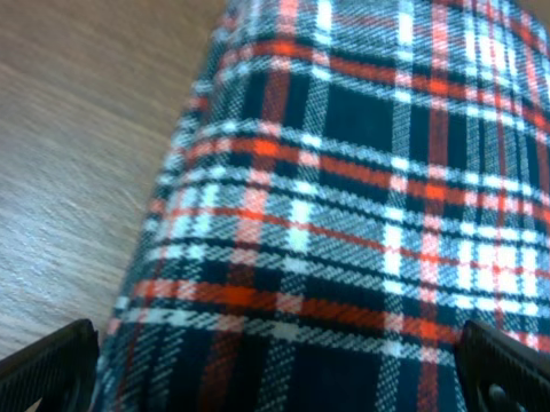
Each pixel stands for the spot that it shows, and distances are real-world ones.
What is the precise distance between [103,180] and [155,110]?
33 millimetres

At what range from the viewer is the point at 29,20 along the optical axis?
0.131 m

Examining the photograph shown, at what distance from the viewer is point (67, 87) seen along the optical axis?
132 mm

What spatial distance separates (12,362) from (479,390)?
0.099 meters

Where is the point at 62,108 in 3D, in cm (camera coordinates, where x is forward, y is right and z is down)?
(13.2, -7.5, -3.5)

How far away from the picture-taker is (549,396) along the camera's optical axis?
0.207 feet

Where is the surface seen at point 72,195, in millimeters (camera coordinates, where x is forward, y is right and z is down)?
(140, -76, -4)

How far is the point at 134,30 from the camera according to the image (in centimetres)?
14.4

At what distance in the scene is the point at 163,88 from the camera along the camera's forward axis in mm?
145

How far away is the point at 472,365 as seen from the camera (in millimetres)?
88

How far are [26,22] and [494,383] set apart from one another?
17.8 centimetres

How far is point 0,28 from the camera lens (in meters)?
0.128

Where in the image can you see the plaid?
[374, 206]

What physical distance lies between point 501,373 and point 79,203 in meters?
0.142

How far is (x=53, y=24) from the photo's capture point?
13.4 cm
